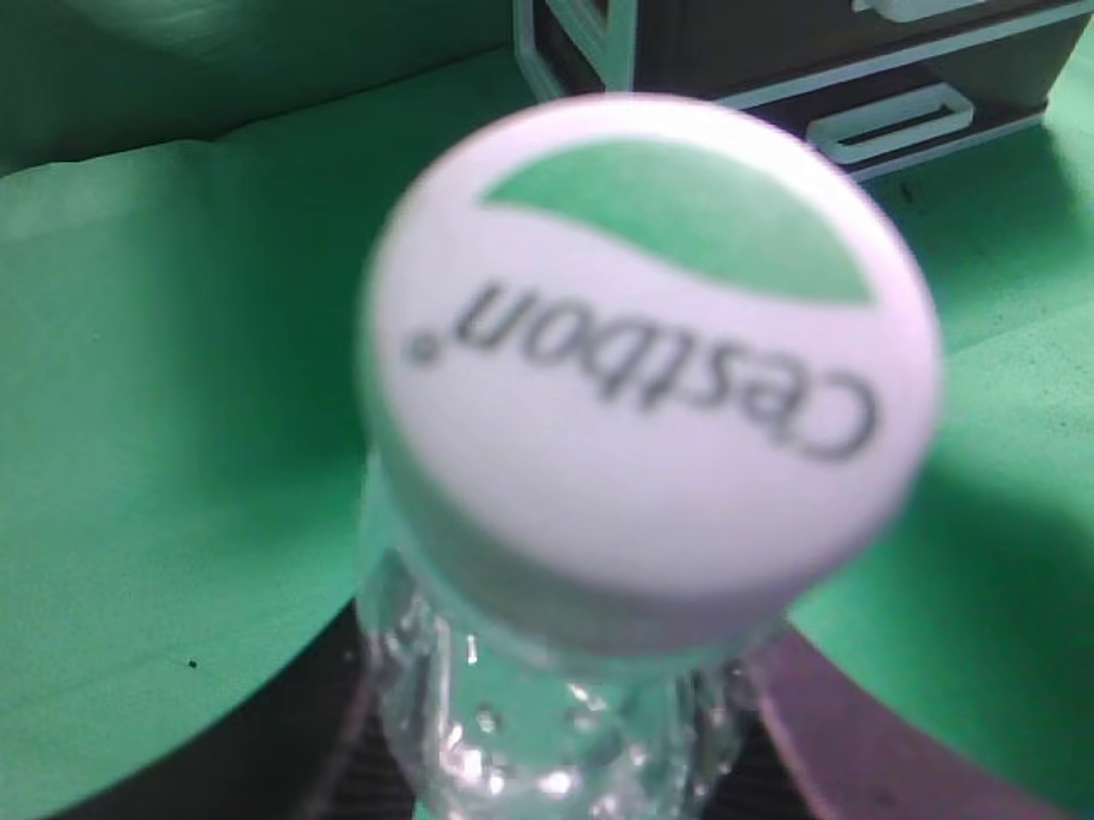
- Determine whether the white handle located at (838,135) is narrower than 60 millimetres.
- yep
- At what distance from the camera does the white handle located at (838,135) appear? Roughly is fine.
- about 529 millimetres
